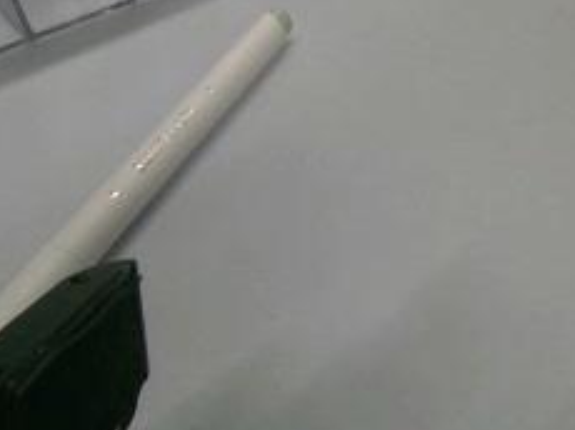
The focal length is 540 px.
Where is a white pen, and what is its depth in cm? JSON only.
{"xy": [138, 171], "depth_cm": 15.4}
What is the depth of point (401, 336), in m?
0.14
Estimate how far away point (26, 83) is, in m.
0.18
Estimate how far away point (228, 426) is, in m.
0.12
